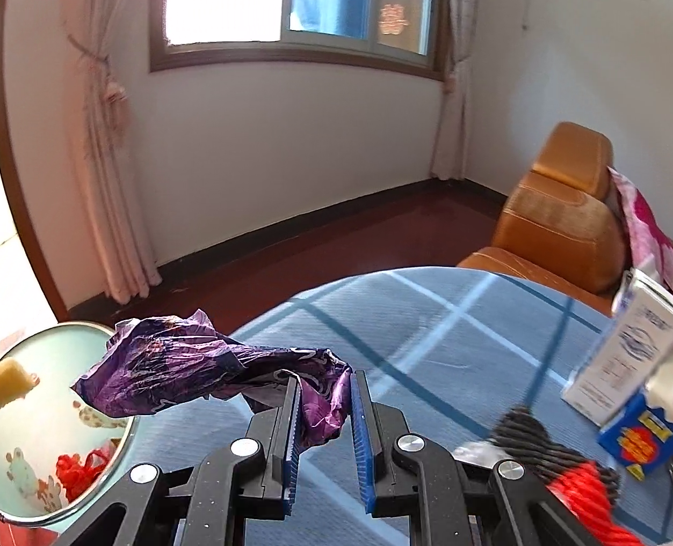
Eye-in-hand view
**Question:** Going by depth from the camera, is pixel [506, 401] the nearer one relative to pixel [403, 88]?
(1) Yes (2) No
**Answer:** 1

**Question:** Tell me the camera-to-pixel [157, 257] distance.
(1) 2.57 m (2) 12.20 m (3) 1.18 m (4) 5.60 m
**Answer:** 3

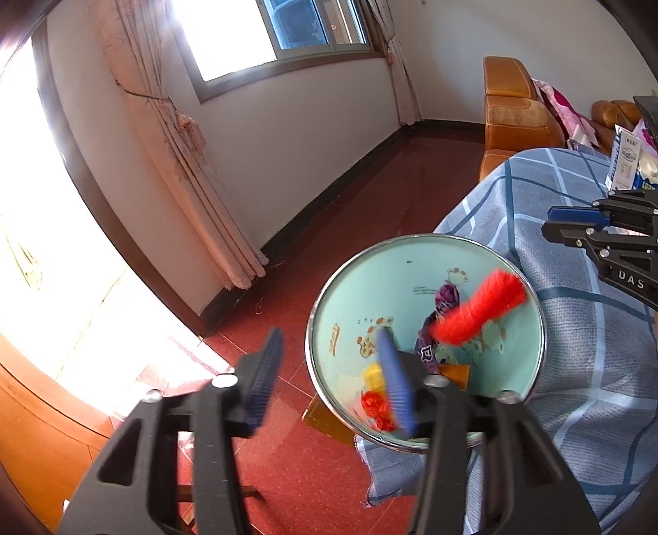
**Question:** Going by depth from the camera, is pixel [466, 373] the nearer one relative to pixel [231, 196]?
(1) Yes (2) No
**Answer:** 1

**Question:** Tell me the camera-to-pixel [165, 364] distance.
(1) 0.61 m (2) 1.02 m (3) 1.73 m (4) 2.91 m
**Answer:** 2

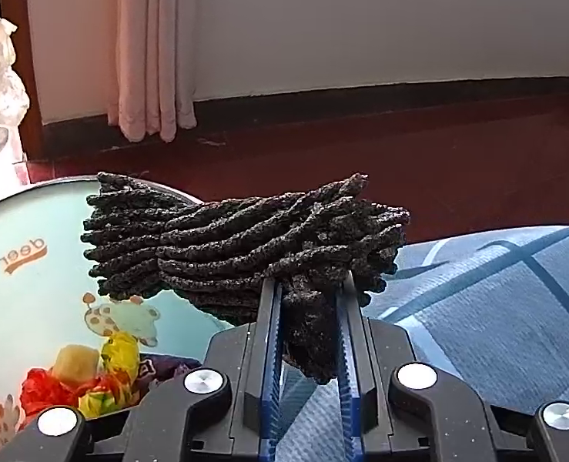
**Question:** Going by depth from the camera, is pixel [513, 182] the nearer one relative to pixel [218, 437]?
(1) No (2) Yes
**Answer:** 1

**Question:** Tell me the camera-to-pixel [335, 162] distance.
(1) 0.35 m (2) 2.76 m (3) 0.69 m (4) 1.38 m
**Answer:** 4

